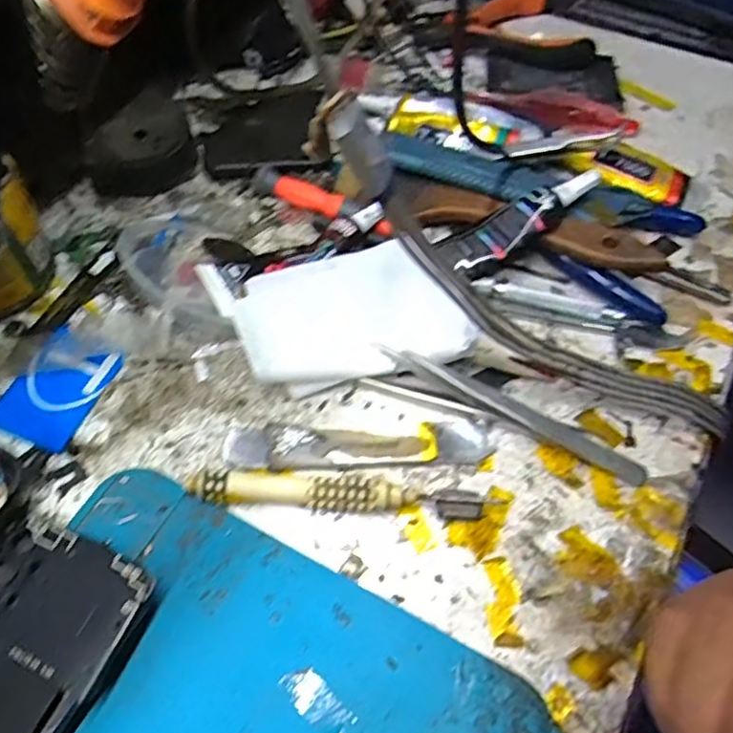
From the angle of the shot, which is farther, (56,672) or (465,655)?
(465,655)

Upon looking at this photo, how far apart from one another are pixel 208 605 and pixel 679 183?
33.4cm

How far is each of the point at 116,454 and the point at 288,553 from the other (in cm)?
8.9

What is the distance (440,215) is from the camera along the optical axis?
13.37 inches

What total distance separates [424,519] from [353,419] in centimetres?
5.6

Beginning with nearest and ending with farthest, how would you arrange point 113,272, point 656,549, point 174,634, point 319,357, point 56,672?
point 56,672
point 174,634
point 656,549
point 319,357
point 113,272

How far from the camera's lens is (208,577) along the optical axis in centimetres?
23.5

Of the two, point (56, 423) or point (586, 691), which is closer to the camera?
point (586, 691)

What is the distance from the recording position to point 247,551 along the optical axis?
0.24 m

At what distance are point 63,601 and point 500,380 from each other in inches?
8.06

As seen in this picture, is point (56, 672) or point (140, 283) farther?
point (140, 283)

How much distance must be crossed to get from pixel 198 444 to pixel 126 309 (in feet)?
0.27

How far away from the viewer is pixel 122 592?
8.37 inches

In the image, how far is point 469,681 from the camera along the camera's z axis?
0.22 metres

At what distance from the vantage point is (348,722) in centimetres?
20.9

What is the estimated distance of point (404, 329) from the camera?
0.29 meters

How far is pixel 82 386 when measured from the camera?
0.28m

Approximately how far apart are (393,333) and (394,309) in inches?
0.42

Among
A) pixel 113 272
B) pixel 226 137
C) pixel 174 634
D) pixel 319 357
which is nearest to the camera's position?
pixel 174 634

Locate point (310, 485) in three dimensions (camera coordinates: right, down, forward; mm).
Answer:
(-23, 48, 250)

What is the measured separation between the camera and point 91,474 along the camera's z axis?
0.26 meters

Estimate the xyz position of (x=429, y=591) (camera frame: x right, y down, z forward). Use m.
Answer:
(0.024, 0.087, 0.237)

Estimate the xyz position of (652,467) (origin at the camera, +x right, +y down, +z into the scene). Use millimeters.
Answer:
(121, 44, 273)
